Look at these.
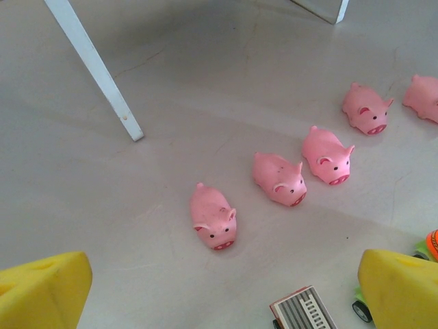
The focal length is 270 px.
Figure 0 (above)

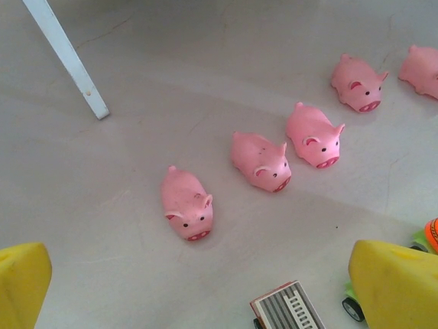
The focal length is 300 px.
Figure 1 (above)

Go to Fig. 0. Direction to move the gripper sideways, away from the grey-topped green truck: left.
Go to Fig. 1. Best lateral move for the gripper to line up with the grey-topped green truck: right.
